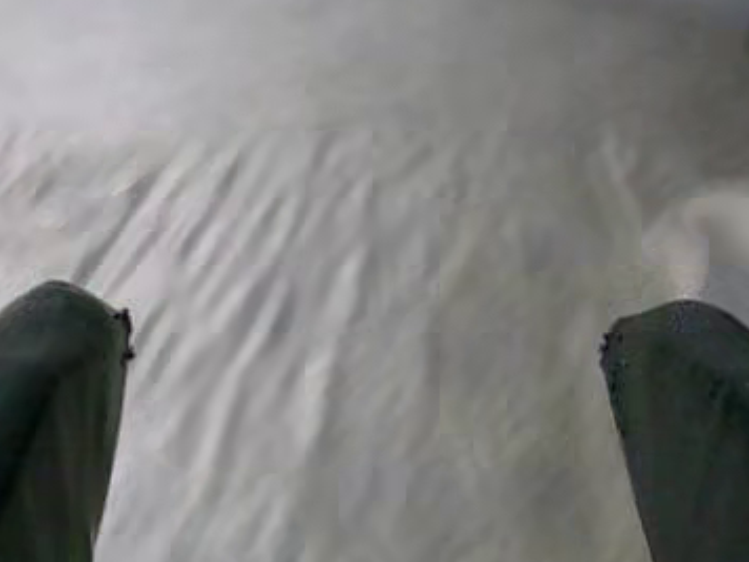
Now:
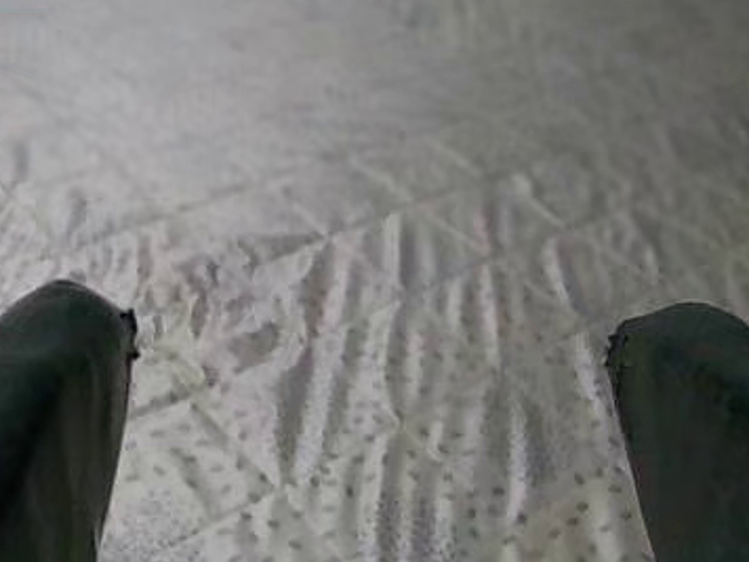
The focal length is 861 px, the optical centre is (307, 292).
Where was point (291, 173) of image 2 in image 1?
[156, 105]
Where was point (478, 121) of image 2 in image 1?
[340, 85]
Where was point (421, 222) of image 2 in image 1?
[255, 154]
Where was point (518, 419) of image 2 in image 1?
[275, 301]
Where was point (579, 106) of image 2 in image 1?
[437, 85]
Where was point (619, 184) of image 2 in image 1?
[444, 147]
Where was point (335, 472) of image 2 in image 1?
hidden
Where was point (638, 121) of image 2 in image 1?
[485, 102]
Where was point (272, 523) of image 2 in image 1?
hidden
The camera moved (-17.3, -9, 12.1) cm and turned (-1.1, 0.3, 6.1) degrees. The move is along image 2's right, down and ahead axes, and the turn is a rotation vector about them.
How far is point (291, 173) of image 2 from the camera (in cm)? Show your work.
In image 1: (156, 105)
Lens distortion: small
Without the rotation = (156, 105) rotated by (1.1, -0.3, -6.1) degrees = (131, 105)
Shift in x = 131 − 291 = -160 px
Pixels from centre = 131 − 307 = -176 px
Depth = (focal length × move right − pixels from centre × move ahead) ÷ shift = (861 × (-17.3) − (-176) × 12.1) ÷ (-160) = (-14895.3 − (-2129.6)) ÷ (-160) = -12765.7 ÷ (-160) = 79.8 cm
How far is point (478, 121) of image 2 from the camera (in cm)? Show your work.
In image 1: (340, 85)
Lens distortion: small
Without the rotation = (340, 85) rotated by (1.1, -0.3, -6.1) degrees = (312, 65)
Shift in x = 312 − 478 = -166 px
Pixels from centre = 312 − 307 = 5 px
Depth = (focal length × move right − pixels from centre × move ahead) ÷ shift = (861 × (-17.3) − 5 × 12.1) ÷ (-166) = (-14895.3 − 60.5) ÷ (-166) = -14955.8 ÷ (-166) = 90.1 cm
